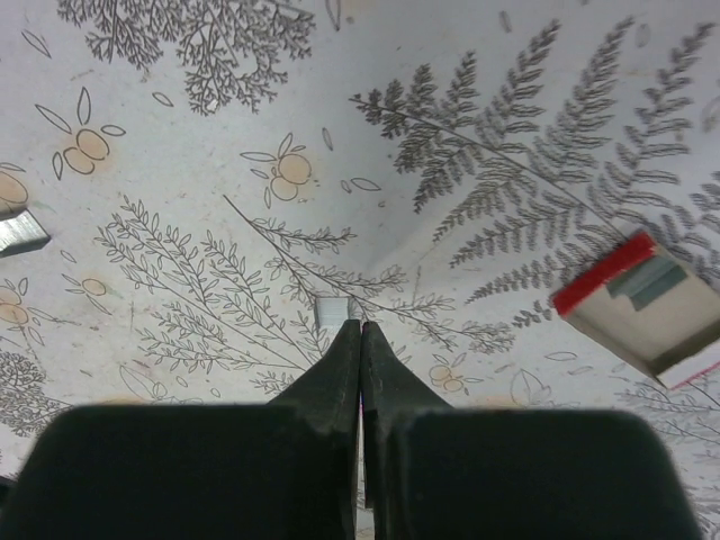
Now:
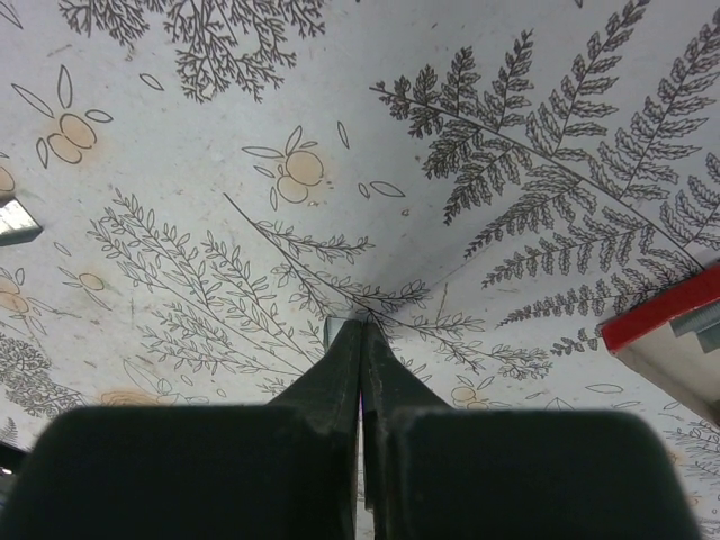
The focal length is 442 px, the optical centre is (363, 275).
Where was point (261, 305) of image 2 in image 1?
[255, 299]
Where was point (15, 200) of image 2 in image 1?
[26, 211]
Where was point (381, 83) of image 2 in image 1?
[358, 95]
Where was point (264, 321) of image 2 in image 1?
[258, 314]
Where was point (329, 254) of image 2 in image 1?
[316, 246]
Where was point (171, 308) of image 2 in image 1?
[170, 308]
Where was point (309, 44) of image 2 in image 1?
[298, 64]
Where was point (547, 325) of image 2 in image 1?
[507, 300]
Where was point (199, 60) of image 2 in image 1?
[205, 79]
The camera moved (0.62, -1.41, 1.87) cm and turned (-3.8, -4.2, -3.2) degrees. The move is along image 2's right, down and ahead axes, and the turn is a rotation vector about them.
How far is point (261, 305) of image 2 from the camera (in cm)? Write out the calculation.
Match in image 1: (255, 299)
Lens distortion: small
Corrected for the turn = (255, 299) rotated by (3.8, 4.2, 3.2) degrees = (289, 264)
Shift in y = 264 - 305 = -41 px
Pixels from centre = 264 - 275 = -11 px
Depth = (focal length × move down - pixels from centre × move ahead) / shift = (442 × (-1.41) - (-11) × 1.87) / (-41) = (-623.22 - (-20.57)) / (-41) = -602.65 / (-41) = 14.7 cm
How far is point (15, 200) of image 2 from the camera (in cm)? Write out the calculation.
Match in image 1: (26, 211)
Lens distortion: small
Corrected for the turn = (26, 211) rotated by (3.8, 4.2, 3.2) degrees = (75, 168)
Shift in x = 75 - 15 = 60 px
Pixels from centre = 75 - 363 = -288 px
Depth = (focal length × move right - pixels from centre × move ahead) / shift = (442 × 0.62 - (-288) × 1.87) / 60 = (274.04 - (-538.56)) / 60 = 812.6 / 60 = 13.5 cm
